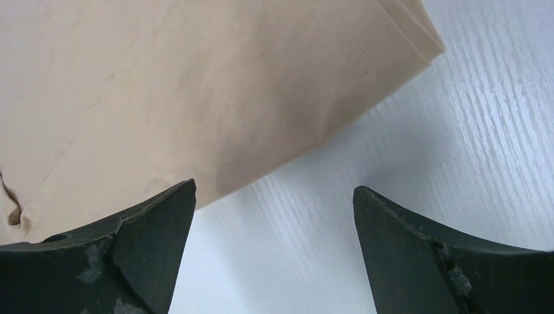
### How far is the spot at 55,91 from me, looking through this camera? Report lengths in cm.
24.3cm

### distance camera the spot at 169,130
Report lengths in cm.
20.0cm

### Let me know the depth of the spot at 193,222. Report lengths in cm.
20.8cm

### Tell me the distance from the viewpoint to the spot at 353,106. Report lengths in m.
0.146m

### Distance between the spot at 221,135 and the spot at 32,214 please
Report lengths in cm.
26.6cm

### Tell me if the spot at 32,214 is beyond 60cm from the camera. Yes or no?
No

